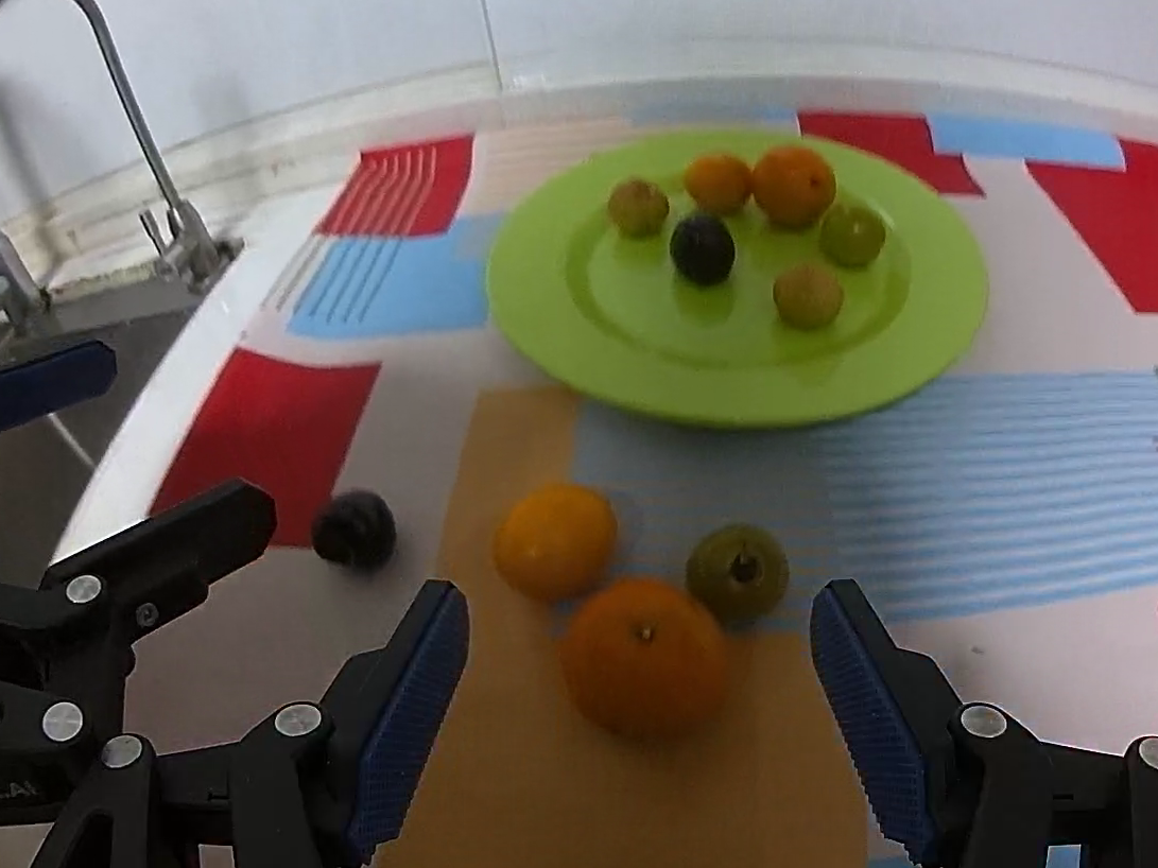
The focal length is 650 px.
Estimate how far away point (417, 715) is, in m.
0.087
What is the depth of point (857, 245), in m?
0.261
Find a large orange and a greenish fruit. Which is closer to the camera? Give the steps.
Large orange: pixel (643, 658), depth ≈ 14.1 cm
Greenish fruit: pixel (738, 572), depth ≈ 16.2 cm
Comparison: 14.1 < 16.2
Answer: large orange
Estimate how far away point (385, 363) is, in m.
0.268
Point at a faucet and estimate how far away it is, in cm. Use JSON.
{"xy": [190, 250], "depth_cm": 35.2}
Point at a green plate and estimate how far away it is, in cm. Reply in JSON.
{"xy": [597, 304], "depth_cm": 27.0}
